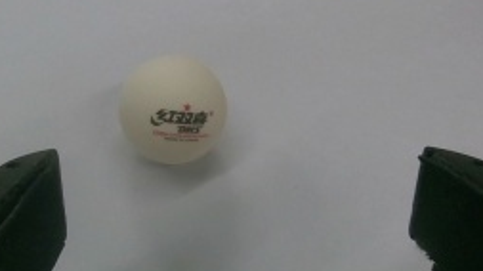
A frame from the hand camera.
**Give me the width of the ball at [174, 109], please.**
~3.7 centimetres.

